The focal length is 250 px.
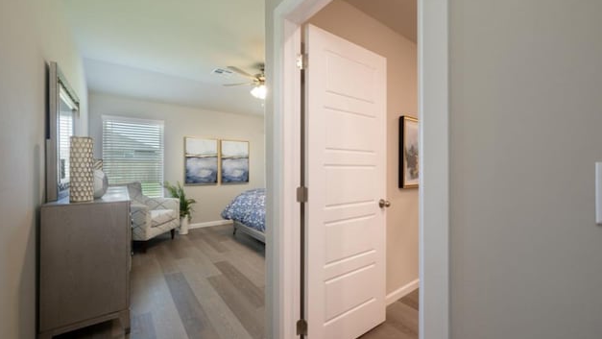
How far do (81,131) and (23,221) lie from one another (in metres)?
2.03

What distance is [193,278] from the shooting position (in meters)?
2.74

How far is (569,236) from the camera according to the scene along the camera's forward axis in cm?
51

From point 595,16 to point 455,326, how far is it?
75cm

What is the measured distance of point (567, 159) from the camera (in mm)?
507

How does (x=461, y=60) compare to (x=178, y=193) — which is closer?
(x=461, y=60)

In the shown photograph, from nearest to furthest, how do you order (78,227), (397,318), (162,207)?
(78,227) < (397,318) < (162,207)

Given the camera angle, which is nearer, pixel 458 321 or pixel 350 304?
pixel 458 321

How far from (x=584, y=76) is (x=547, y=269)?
403 mm

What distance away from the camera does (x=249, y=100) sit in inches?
192

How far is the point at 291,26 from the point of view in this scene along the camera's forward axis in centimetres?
145

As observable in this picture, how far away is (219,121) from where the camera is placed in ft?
17.4

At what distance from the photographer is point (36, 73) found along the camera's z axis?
4.88 ft

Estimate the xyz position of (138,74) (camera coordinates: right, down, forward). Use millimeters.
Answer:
(-2397, -1407, 3678)

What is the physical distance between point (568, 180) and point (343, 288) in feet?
4.70

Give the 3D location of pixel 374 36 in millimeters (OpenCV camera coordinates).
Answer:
(634, -1134, 2114)

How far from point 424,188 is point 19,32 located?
196 cm

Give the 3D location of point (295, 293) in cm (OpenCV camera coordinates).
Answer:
(-3, 73, 147)

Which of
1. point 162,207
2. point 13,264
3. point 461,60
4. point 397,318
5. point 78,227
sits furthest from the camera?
point 162,207

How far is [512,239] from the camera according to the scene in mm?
579

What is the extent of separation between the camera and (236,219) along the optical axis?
4177mm

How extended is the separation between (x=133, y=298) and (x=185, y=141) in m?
3.18
